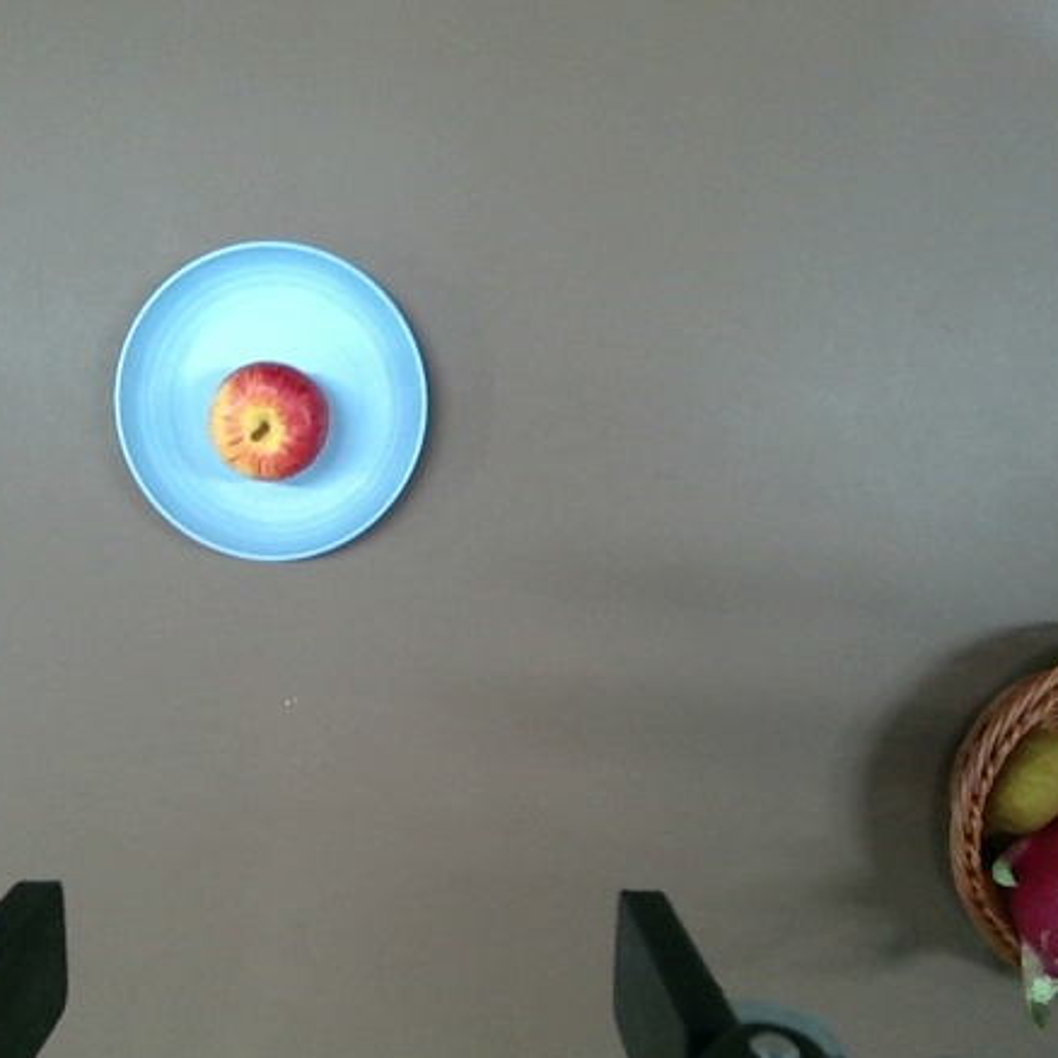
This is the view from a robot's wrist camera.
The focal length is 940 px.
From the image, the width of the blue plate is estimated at 0.198 m.
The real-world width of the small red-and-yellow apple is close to 0.070 m.
